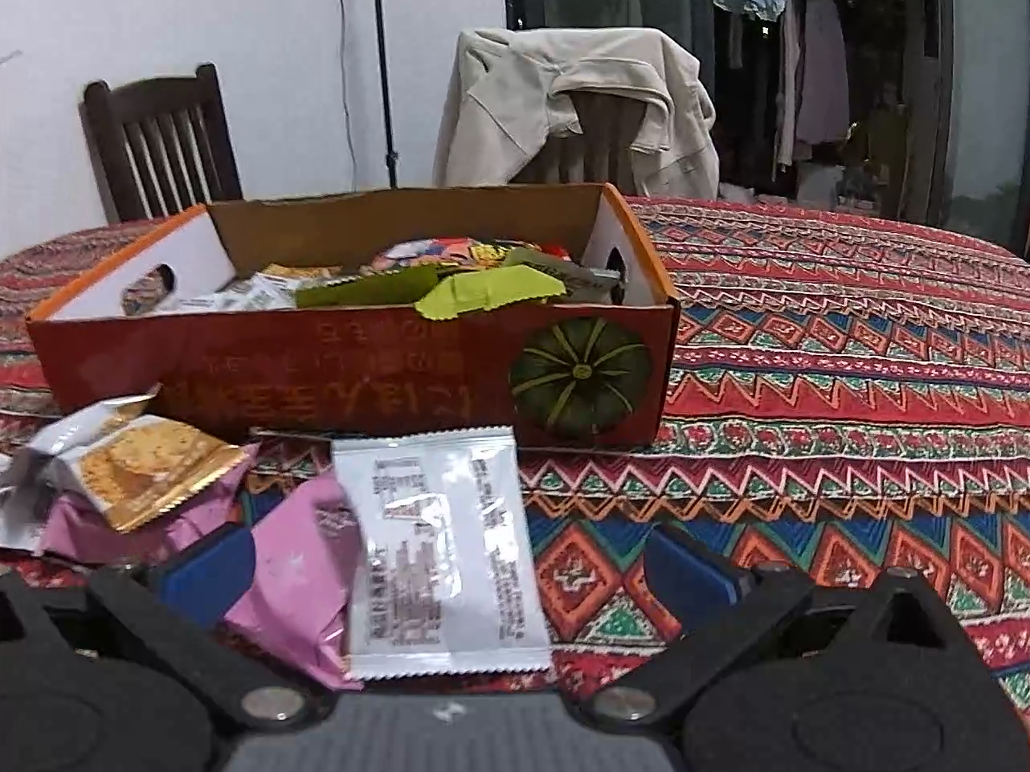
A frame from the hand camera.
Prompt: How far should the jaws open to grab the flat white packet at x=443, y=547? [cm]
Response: 5.3 cm

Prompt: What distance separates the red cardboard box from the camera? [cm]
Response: 25.1 cm

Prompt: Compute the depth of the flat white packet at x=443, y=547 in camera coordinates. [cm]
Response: 17.9 cm

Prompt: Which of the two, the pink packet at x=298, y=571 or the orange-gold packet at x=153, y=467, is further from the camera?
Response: the orange-gold packet

